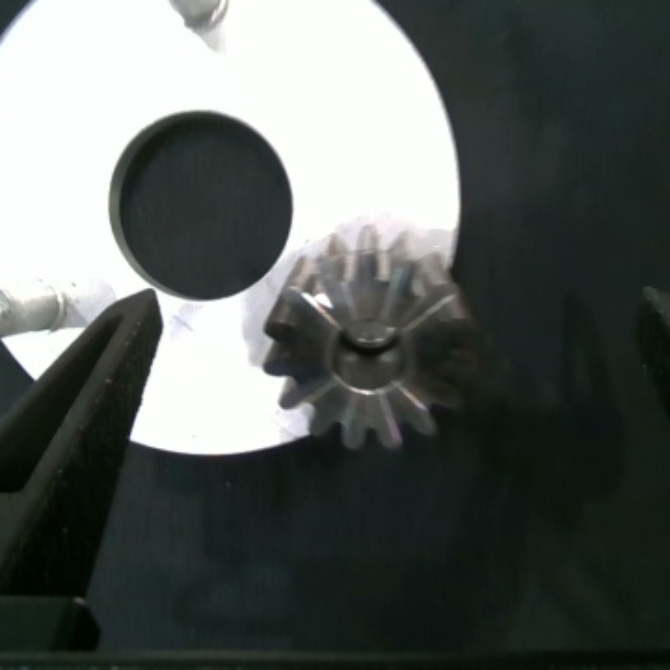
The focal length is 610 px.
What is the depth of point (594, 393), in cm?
17.1
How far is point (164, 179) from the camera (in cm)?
17.1
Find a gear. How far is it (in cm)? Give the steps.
Pixel: (367, 326)
Opposite edges: (277, 304), (463, 373)
Span in the image = √((463 − 277)² + (373 − 304)²) = 198 px
Real span ≈ 4.0 cm
Depth = focal length × real span / span in the image = 610 × 4.0 / 198 = 12.3 cm
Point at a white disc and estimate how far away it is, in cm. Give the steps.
Pixel: (99, 67)
Opposite edges: (207, 38), (207, 453)
Span in the image = 453 − 38 = 415 px
Real span ≈ 11.3 cm
Depth = focal length × real span / span in the image = 610 × 11.3 / 415 = 16.6 cm
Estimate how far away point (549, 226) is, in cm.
16.6
